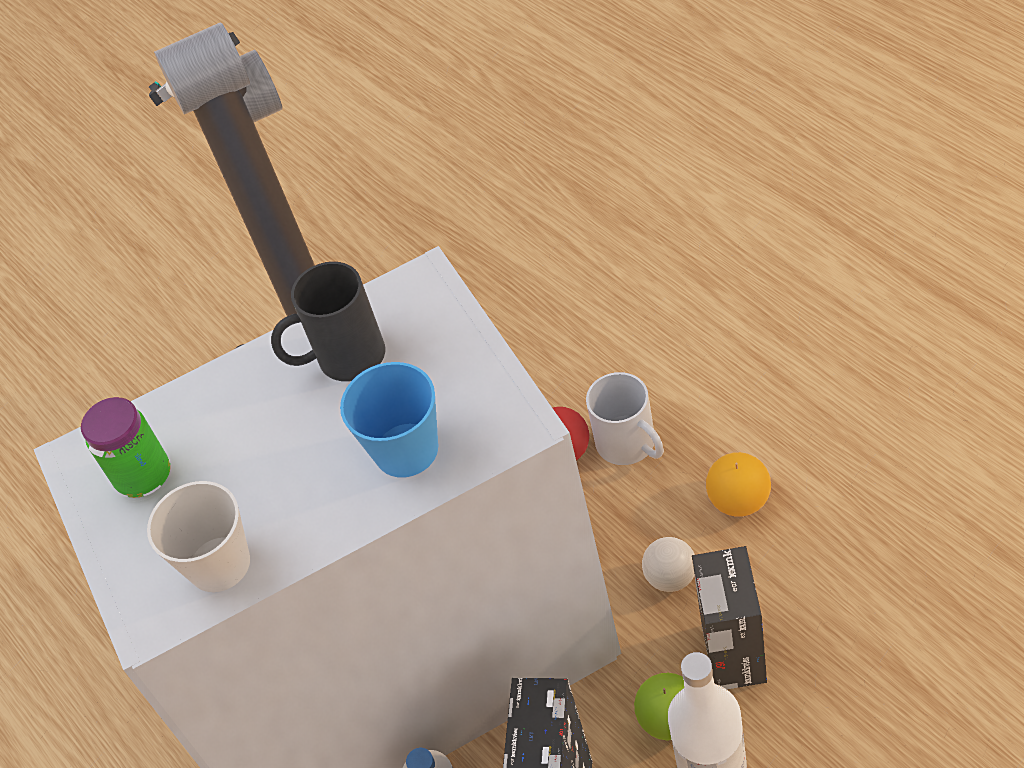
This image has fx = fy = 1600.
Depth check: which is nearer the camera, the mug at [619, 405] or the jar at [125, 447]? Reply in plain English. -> In this photo, of the mug at [619, 405] and the jar at [125, 447], the one closer to the camera is the jar.
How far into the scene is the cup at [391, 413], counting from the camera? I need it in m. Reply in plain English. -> From the viewpoint of this photo, the cup at [391, 413] is 1.58 m away.
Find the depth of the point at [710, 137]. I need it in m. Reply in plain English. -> The camera is separated from the point at [710, 137] by 2.42 m.
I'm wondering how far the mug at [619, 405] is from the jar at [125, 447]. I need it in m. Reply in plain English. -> In the real scene, the jar at [125, 447] and the mug at [619, 405] are separated by 0.78 m, point to point.
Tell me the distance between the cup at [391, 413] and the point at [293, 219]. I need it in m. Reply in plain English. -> The direct distance between the cup at [391, 413] and the point at [293, 219] works out to 0.52 m.
